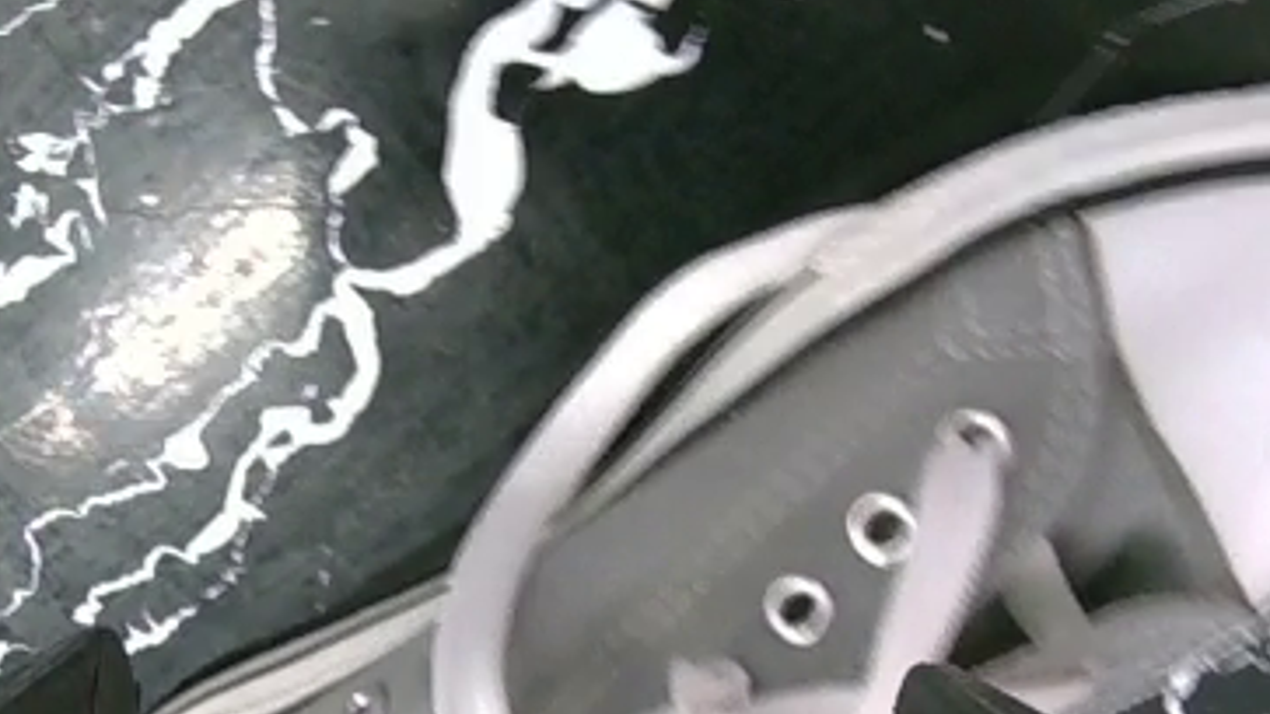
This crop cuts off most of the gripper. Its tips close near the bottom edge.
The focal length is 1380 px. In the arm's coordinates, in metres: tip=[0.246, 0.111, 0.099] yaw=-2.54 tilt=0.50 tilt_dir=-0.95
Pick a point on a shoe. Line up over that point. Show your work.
Shoe: pixel (1040, 418)
Where the gripper would land: (508, 463)
Offset right in the picture ≈ 0.072 m
Offset up in the picture ≈ 0.018 m
Picture right, in the arm's axes = (cos(yaw), sin(yaw)) = (cos(-2.54), sin(-2.54)) = (-0.824, -0.566)
Picture up, in the arm's axes = (-sin(yaw), cos(yaw)) = (0.566, -0.824)
Move = offset right × picture right + offset up × picture up = 0.072 × (-0.824, -0.566) + 0.018 × (0.566, -0.824) = (-0.049, -0.056) m
Goal = tip + move = (0.246, 0.111) + (-0.049, -0.056) = (0.197, 0.055) m
Length of the move = √((-0.049)² + (-0.056)²) = 0.074 m
Lined up already (within 0.02 m)? 0.074 ≥ 0.02, so no
